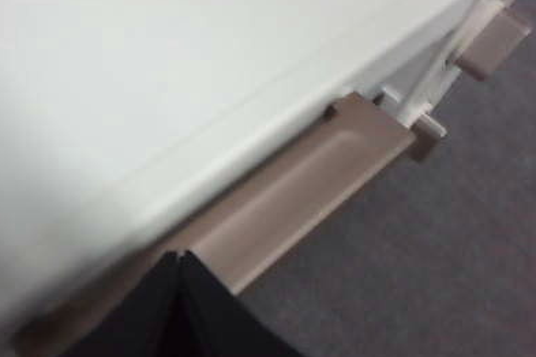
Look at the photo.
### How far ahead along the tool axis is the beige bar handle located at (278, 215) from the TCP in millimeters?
Roughly 54 mm

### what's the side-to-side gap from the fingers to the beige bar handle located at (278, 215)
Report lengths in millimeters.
Right: 28 mm

